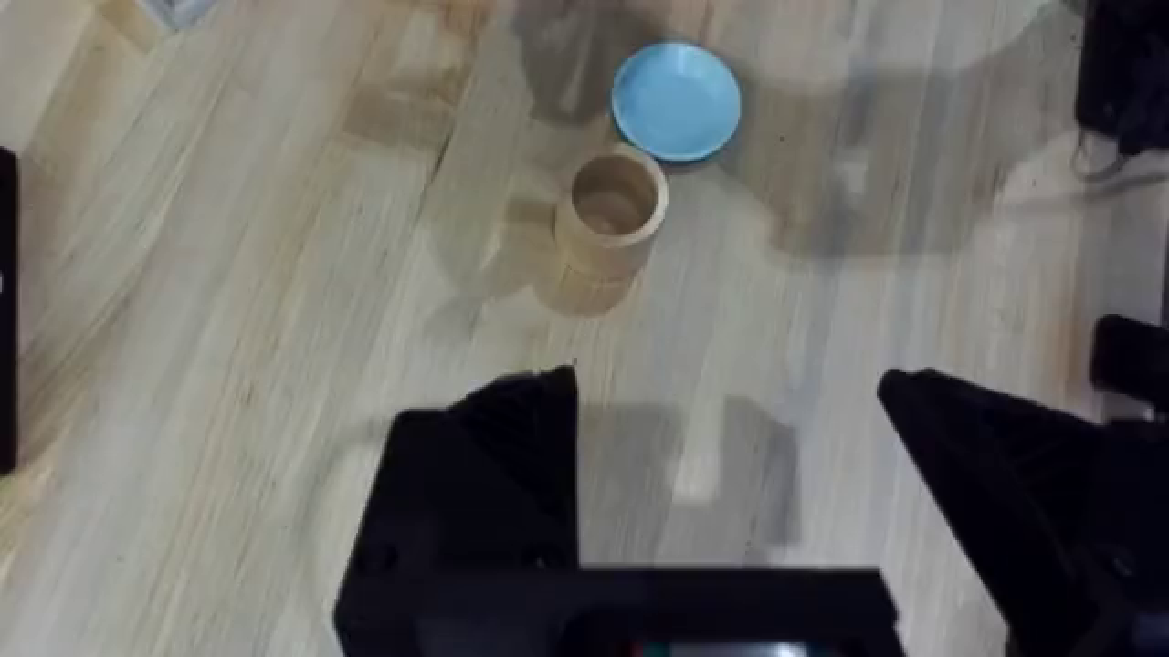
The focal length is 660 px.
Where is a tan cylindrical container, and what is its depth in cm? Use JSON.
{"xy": [610, 212], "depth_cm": 38.6}
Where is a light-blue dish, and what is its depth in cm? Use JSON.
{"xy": [676, 88], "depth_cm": 41.1}
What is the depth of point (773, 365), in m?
0.384
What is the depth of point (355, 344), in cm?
37.1
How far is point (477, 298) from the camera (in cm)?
38.1
